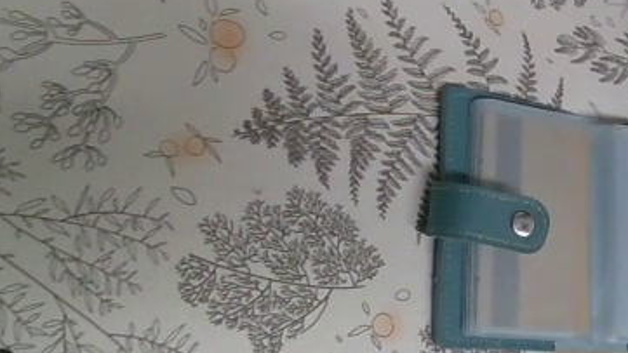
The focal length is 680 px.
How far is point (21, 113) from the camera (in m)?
0.212
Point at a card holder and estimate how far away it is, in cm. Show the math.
Pixel: (580, 226)
Edges: (577, 348), (582, 117)
Size in the image = sqrt((582 - 577)^2 + (348 - 117)^2) = 231 px
Physical size: about 9.8 cm
Depth = focal length * physical size / size in the image = 680 * 9.8 / 231 = 28.8 cm
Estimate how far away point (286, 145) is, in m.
0.249
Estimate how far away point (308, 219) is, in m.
0.247
